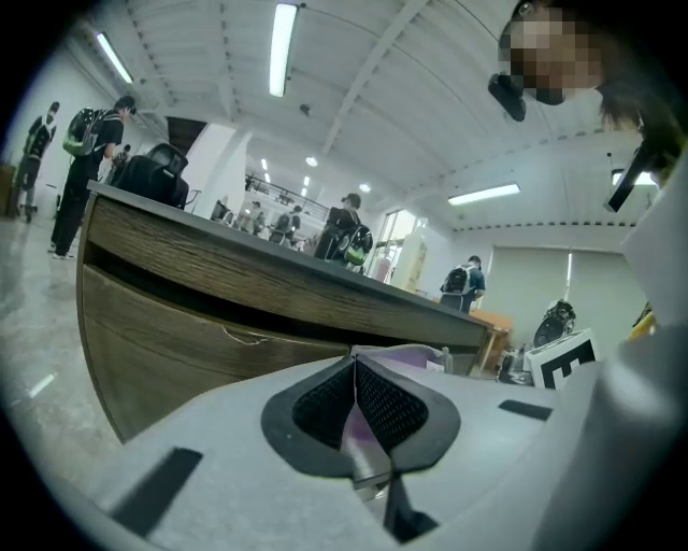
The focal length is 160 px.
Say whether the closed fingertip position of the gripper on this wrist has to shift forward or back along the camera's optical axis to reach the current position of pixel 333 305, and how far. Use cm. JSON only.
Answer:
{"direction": "forward", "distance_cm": 6.2}

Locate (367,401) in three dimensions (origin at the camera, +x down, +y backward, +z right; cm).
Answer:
(7.5, -8.2, 0.9)

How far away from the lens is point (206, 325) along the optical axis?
0.413 ft

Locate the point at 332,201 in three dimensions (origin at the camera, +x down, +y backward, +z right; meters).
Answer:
(-2.076, -4.361, -0.517)

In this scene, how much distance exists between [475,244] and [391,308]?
4383 millimetres

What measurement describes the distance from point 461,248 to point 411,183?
2135 mm

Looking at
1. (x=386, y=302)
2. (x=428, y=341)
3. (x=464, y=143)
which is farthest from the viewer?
(x=464, y=143)

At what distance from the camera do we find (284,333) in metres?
0.163

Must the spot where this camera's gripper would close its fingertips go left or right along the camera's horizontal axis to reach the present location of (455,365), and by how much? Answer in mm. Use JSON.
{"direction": "right", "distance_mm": 224}

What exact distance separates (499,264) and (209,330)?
4314 mm

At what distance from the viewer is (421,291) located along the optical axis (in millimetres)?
4127

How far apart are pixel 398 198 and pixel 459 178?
1.326 metres

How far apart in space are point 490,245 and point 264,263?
438.1cm

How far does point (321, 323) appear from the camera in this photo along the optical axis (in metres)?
0.169

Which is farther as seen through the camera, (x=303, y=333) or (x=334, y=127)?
(x=334, y=127)

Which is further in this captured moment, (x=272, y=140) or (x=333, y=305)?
(x=272, y=140)

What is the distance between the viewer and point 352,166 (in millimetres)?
2742

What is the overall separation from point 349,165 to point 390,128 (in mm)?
1103

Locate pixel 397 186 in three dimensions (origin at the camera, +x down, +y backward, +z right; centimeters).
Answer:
(-186.3, -312.1, 96.9)

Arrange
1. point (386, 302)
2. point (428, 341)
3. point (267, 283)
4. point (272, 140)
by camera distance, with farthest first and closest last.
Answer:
point (272, 140) → point (428, 341) → point (386, 302) → point (267, 283)

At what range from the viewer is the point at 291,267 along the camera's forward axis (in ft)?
0.494

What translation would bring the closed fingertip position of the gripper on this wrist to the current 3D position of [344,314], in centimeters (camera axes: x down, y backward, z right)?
(-0.9, -6.8, -1.5)

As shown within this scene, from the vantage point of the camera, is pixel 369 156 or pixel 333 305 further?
pixel 369 156

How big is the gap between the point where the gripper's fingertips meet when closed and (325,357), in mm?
93

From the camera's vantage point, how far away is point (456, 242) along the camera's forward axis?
150.17 inches

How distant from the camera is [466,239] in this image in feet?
11.781

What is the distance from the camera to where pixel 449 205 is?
9.701 ft
